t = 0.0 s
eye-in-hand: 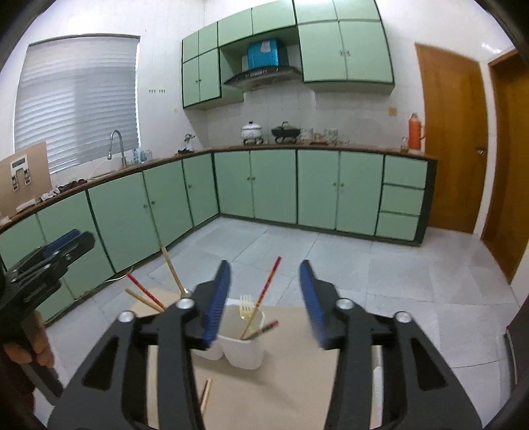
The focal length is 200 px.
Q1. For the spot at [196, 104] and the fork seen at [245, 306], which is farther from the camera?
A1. The spot at [196, 104]

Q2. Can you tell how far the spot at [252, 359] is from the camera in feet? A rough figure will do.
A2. Roughly 1 ft

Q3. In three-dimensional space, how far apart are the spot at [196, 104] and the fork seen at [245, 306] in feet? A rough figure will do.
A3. Roughly 8 ft

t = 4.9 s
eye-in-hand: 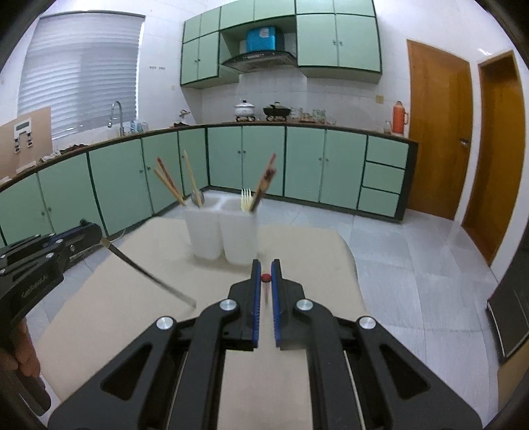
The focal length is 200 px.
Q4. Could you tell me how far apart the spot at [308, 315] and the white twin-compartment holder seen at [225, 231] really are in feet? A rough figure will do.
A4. Roughly 1 ft

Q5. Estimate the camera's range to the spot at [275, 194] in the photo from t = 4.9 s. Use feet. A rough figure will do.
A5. Roughly 7 ft

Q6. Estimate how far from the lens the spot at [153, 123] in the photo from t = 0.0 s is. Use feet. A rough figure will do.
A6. Roughly 6 ft

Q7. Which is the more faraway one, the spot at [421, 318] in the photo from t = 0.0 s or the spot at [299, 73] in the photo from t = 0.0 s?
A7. The spot at [299, 73] in the photo from t = 0.0 s

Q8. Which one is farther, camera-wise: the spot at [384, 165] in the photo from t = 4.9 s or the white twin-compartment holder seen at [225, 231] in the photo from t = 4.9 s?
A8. The spot at [384, 165] in the photo from t = 4.9 s

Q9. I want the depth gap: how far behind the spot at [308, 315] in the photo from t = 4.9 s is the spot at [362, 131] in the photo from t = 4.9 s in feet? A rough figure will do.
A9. Roughly 5 ft

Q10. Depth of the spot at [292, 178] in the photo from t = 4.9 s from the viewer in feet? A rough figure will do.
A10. Roughly 6 ft

